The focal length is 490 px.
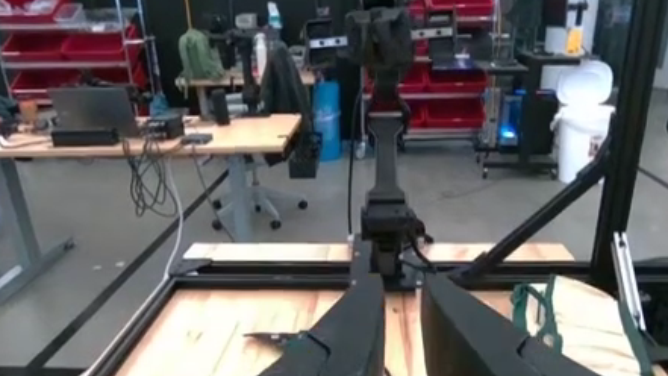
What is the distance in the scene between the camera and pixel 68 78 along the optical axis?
5.032m

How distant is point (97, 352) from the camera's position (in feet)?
6.889

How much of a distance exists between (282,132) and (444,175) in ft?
6.883

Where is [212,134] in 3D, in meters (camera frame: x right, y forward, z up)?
(-0.588, 2.451, 0.259)

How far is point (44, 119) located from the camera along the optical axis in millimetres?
2691

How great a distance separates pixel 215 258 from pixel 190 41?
376.3cm

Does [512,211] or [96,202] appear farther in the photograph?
[96,202]

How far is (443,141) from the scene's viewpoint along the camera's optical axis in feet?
16.578

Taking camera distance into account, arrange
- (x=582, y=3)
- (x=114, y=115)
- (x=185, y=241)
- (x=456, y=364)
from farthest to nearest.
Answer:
(x=582, y=3) > (x=185, y=241) > (x=114, y=115) > (x=456, y=364)

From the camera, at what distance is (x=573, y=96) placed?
3787 millimetres

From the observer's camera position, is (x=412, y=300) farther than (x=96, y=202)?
No

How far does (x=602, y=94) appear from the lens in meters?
3.719

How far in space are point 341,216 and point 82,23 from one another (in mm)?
3334

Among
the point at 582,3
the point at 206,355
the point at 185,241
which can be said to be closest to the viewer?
the point at 206,355

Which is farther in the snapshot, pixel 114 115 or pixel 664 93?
pixel 664 93

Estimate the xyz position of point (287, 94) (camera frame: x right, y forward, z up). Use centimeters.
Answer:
(-27.7, 300.2, 55.4)

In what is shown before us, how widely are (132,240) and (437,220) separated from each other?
1.990 meters

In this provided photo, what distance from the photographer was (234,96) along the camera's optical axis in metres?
3.141

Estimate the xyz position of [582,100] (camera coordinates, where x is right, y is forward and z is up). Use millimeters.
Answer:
(1942, 3758, 678)

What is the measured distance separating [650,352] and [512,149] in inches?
155.45

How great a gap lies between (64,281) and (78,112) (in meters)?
0.991

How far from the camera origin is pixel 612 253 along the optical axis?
753mm

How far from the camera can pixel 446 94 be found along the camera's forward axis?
4684 mm
